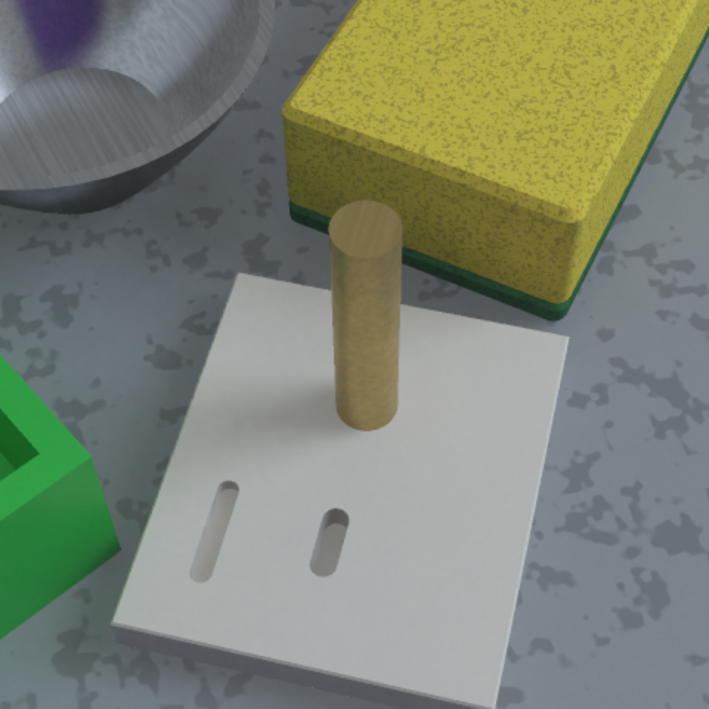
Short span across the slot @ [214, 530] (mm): 5 mm
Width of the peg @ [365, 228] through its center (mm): 13 mm
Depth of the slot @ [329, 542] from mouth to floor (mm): 7 mm
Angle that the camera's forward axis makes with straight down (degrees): 34 degrees
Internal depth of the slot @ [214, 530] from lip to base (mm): 3 mm
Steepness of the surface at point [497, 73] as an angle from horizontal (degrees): 0 degrees
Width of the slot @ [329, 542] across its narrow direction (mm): 6 mm
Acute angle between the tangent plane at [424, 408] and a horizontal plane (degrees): 0 degrees
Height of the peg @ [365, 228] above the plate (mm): 60 mm
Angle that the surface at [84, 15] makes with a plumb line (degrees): 36 degrees
